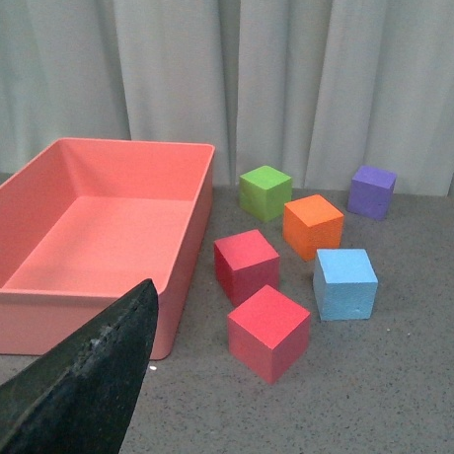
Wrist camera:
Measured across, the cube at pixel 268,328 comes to 8.2 cm.
